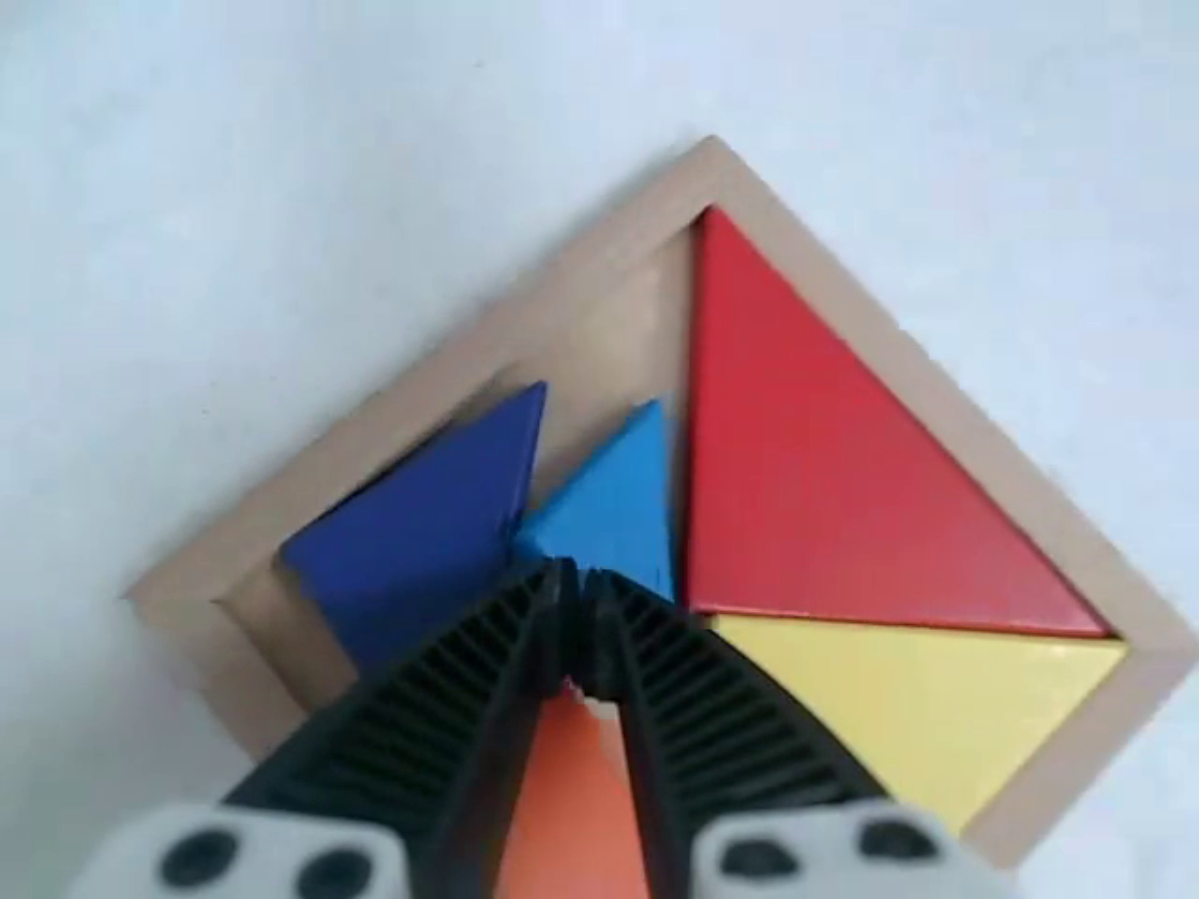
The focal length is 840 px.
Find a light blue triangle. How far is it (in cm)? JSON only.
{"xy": [617, 508], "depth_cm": 13.5}
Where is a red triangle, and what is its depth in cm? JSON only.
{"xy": [825, 471], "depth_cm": 14.0}
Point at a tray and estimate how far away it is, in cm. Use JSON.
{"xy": [435, 384], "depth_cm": 14.1}
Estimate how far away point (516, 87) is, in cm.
15.4
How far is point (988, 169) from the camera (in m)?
0.16
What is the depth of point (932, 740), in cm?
13.6
